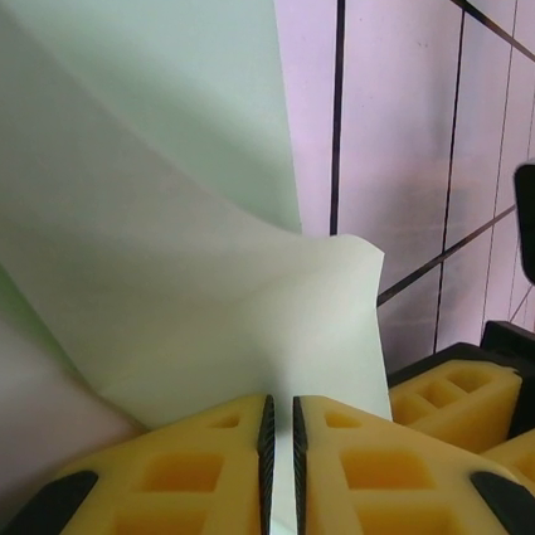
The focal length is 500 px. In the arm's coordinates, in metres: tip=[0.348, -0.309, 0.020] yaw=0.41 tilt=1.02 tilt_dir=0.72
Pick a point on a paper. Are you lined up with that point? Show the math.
Paper: at (184, 305)
Going straight down, the gripper lands at: (275, 414)
Error right in the picture ≈ -0.018 m
Error up in the picture ≈ 0.025 m
Picture right, in the arm's axes = (cos(yaw), sin(yaw)) = (cos(0.41), sin(0.41)) = (0.917, 0.399)
Picture up, in the arm's axes = (-sin(yaw), cos(yaw)) = (-0.399, 0.917)
Move = error right × picture right + error up × picture up = -0.018 × (0.917, 0.399) + 0.025 × (-0.399, 0.917) = (-0.026, 0.016) m
Goal = tip + move = (0.348, -0.309) + (-0.026, 0.016) = (0.322, -0.293) m
Length of the move = √((-0.026)² + 0.016²) = 0.031 m
Lined up (within 0.02 m)? 0.031 ≥ 0.02, so no
